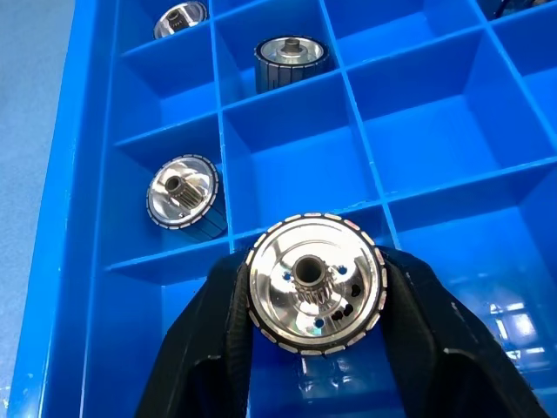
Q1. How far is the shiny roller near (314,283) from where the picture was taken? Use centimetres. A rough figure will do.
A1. 9

